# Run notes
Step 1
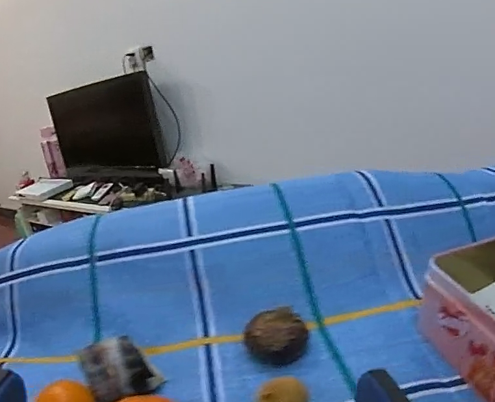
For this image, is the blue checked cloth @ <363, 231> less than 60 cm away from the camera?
yes

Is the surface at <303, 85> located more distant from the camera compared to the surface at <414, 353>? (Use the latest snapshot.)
yes

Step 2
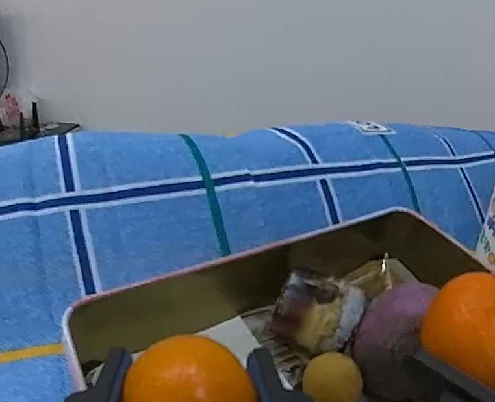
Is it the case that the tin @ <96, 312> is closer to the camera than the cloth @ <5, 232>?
yes

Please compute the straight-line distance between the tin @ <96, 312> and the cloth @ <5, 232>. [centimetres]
roughly 8.8 cm

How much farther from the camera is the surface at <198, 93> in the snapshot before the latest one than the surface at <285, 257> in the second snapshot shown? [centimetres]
146.1 cm

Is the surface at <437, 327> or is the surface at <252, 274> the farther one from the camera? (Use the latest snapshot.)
the surface at <252, 274>

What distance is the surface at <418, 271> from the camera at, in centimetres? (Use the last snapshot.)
roughly 23.0 cm

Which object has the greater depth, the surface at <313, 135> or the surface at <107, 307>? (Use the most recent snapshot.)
the surface at <313, 135>

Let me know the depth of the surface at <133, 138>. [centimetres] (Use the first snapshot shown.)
roughly 175.2 cm

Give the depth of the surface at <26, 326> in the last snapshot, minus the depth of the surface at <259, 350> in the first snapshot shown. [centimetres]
-5.5 cm

